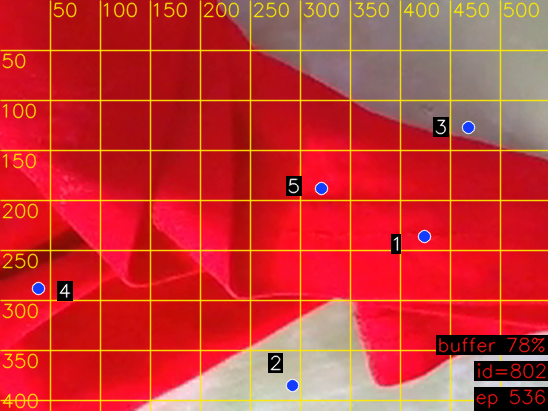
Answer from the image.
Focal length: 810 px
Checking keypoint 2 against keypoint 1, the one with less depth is keypoint 1.
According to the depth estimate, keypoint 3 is 18 cm from the camera.
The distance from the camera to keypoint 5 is 16 cm.
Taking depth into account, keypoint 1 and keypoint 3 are 3 cm apart.
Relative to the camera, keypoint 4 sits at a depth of 18 cm.
